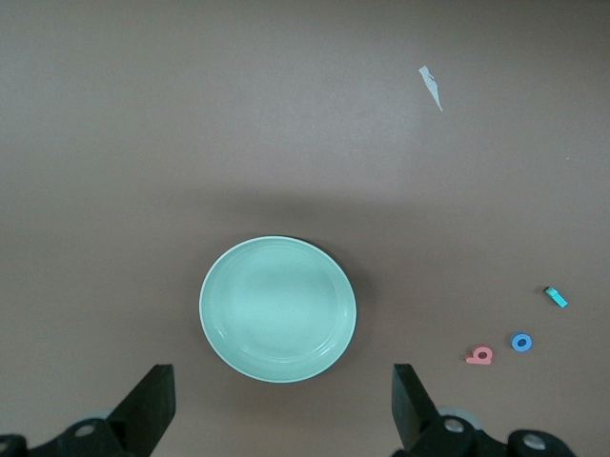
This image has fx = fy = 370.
The real width of the green plate is roughly twenty centimetres.
